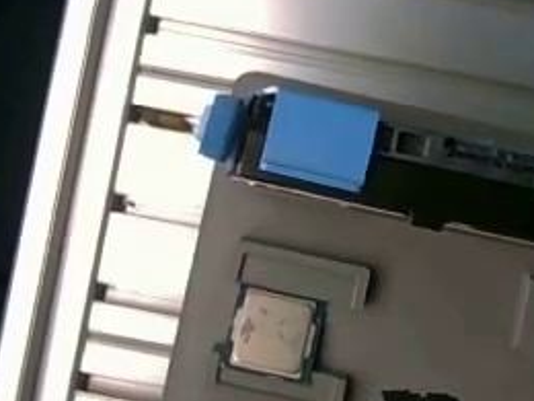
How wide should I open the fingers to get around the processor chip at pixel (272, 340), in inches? 1.4 in.
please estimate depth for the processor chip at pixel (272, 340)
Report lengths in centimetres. 34.0 cm.
